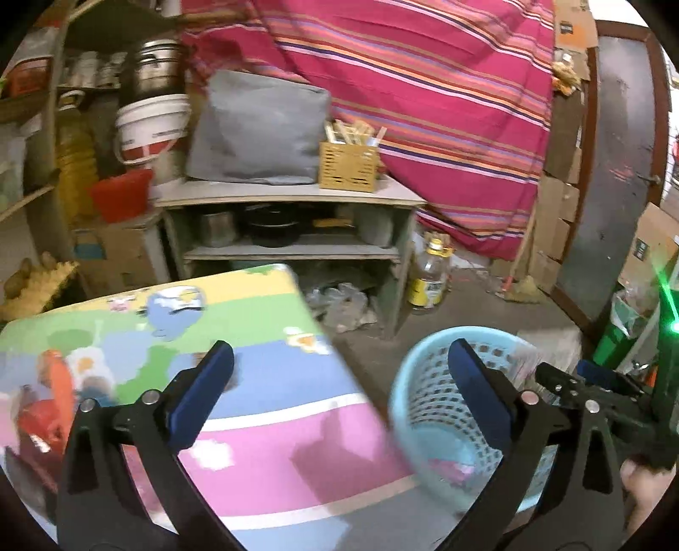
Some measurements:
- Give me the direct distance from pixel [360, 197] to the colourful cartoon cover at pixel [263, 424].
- 59.7 centimeters.
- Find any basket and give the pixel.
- [437, 416]
